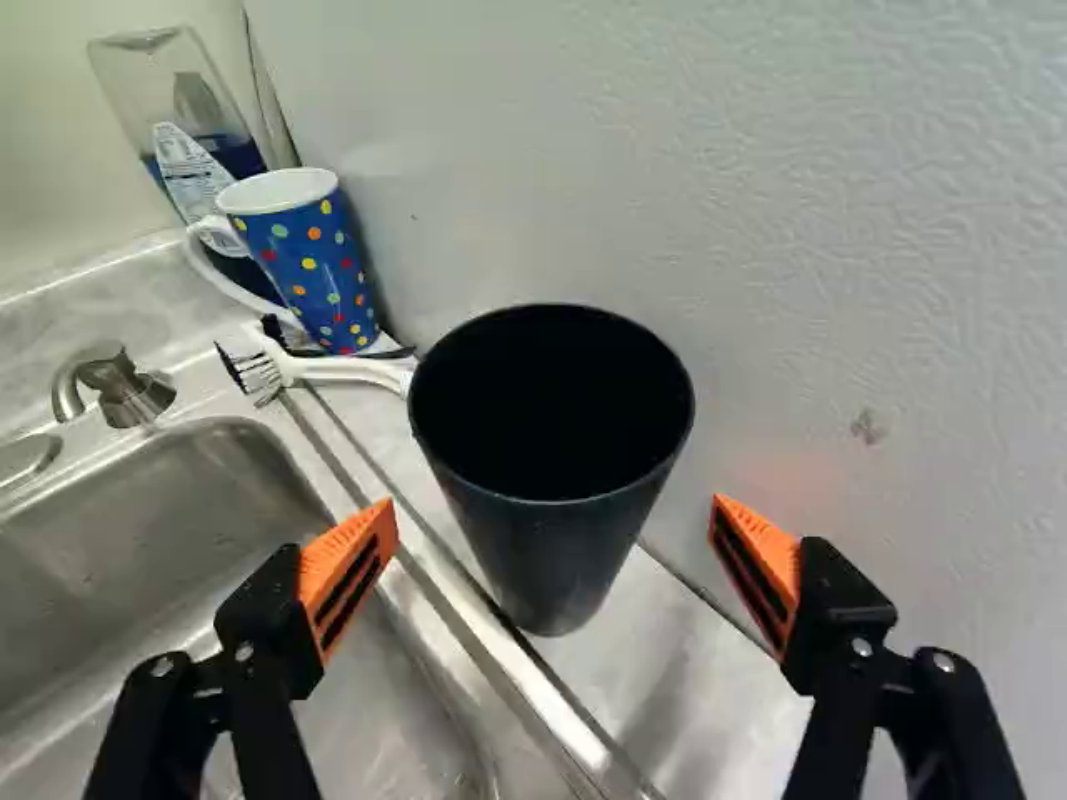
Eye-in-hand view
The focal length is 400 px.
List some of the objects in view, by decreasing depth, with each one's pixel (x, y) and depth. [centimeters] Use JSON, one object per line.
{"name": "stainless steel sink", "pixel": [125, 550], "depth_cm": 34.2}
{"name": "white dish brush", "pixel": [260, 375], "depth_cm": 32.9}
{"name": "metal faucet", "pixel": [129, 397], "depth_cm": 32.9}
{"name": "blue polka dot mug", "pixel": [295, 224], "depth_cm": 29.2}
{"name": "clear plastic soap bottle", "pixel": [149, 79], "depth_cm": 27.2}
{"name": "black cup", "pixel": [551, 434], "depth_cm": 19.1}

